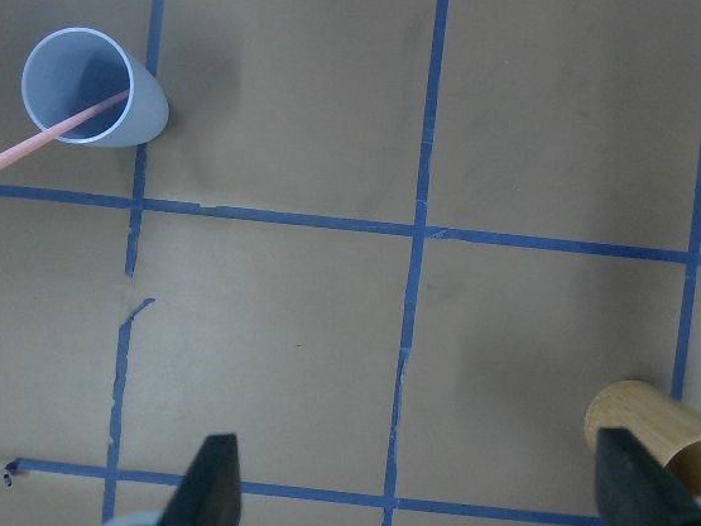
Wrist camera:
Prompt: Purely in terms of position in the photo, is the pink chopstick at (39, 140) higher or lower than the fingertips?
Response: In the photo, the pink chopstick at (39, 140) appears higher than the fingertips.

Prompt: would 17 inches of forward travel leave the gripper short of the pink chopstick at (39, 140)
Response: no

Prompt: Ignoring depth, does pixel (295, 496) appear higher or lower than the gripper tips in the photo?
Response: Pixel (295, 496) is lower in the photo.

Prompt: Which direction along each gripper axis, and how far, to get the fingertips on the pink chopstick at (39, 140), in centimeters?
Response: It's 22.6 centimeters left, 9.1 centimeters up and 23.0 centimeters forward in the gripper's frame.

